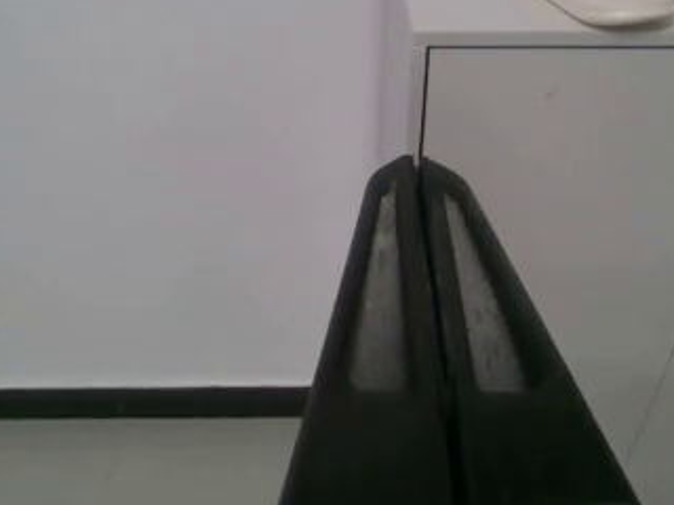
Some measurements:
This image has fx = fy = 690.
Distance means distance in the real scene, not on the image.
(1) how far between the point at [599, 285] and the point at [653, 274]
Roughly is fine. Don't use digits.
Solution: five centimetres
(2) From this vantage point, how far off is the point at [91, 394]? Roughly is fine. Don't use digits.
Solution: one hundred twelve centimetres
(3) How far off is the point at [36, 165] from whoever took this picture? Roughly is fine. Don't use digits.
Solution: eighty-six centimetres
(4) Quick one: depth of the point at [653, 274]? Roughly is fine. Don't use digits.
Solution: sixty centimetres
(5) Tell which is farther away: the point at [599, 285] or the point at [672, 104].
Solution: the point at [599, 285]
